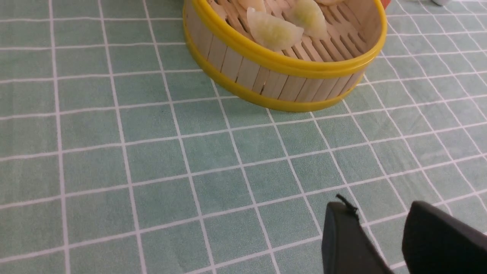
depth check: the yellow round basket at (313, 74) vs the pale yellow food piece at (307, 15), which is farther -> Out of the yellow round basket at (313, 74) and the pale yellow food piece at (307, 15), the one further from the camera is the pale yellow food piece.
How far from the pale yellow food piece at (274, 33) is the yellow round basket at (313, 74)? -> A straight line from the yellow round basket at (313, 74) to the pale yellow food piece at (274, 33) would be 6.7 cm long.
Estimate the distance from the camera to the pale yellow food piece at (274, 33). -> In this image, the depth of the pale yellow food piece at (274, 33) is roughly 34.8 cm.
